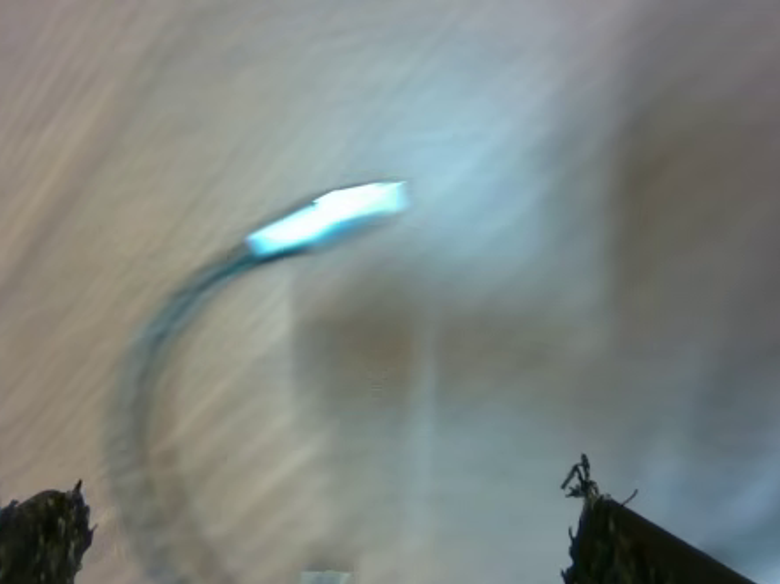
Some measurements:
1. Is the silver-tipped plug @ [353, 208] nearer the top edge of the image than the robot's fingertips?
Yes.
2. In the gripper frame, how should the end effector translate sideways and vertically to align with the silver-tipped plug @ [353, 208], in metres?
The gripper should go 0.004 m to the right and 0.035 m up.
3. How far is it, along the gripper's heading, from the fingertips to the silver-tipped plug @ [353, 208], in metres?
Still 0.074 m.
